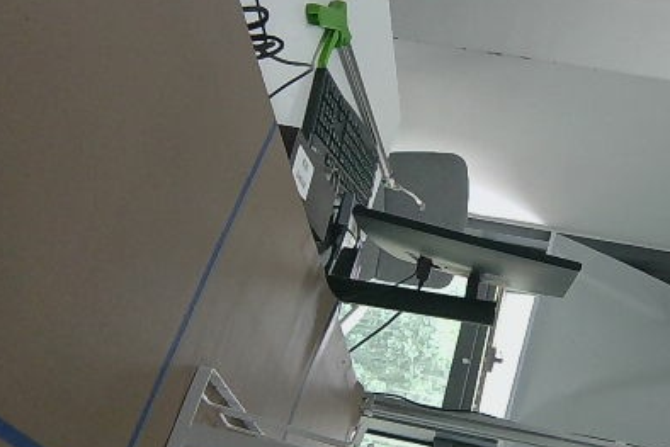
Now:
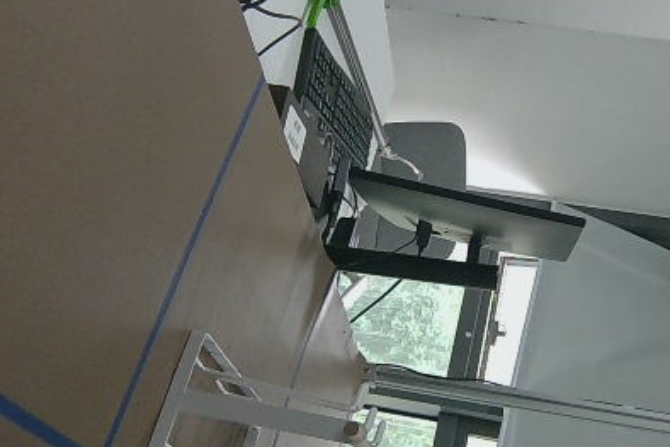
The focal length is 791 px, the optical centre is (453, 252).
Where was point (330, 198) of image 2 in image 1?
[334, 231]
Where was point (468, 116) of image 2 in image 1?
[471, 144]
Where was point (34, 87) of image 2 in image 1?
[67, 146]
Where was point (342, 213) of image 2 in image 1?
[345, 243]
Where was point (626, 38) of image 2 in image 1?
[629, 76]
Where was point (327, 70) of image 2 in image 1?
[335, 107]
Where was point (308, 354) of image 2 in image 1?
[308, 385]
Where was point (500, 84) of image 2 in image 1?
[504, 116]
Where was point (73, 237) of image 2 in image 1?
[95, 282]
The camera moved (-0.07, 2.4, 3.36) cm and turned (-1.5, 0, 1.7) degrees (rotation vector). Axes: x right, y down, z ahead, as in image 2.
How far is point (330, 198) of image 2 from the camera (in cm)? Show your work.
Same point in image 1: (334, 231)
Lens distortion: small
Without the rotation = (334, 231) rotated by (1.5, 0, -1.7) degrees = (333, 214)
Shift in y = 214 - 198 = 16 px
Pixels from centre = 214 - 252 = -38 px
Depth = (focal length · move down - pixels from centre · move ahead) / shift = (791 · 2.4 - (-38) · 3.36) / 16 = (1898.4 - (-127.68)) / 16 = 2026.08 / 16 = 126.6 cm
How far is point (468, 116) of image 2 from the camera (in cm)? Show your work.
Same point in image 1: (471, 144)
Lens distortion: small
Without the rotation = (471, 144) rotated by (1.5, 0, -1.7) degrees = (468, 122)
Shift in y = 122 - 116 = 6 px, too small to triangulate
Depth ≈ 277.4 cm
